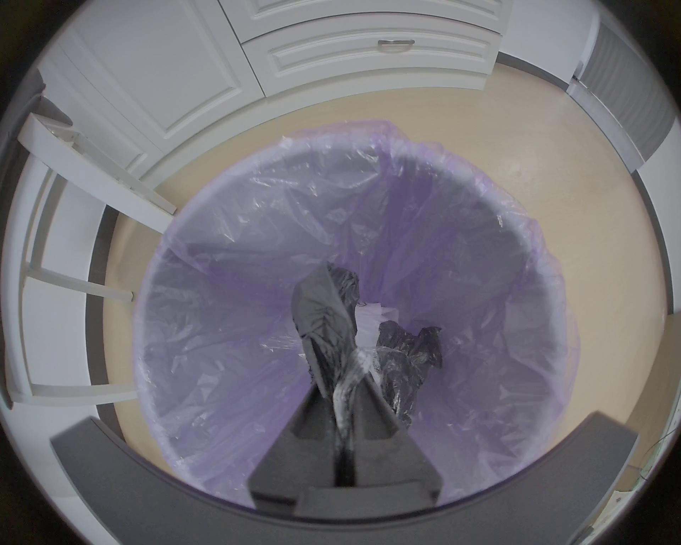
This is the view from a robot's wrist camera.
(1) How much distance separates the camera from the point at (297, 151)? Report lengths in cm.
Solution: 8.3cm
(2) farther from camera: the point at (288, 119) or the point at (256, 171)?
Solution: The point at (288, 119)
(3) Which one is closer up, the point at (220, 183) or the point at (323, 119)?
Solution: The point at (220, 183)
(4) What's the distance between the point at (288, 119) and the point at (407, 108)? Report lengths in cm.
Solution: 36.2cm
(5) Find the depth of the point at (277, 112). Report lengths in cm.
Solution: 45.5cm
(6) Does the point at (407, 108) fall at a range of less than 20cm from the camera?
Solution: No
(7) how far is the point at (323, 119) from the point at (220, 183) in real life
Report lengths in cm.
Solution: 52.7cm
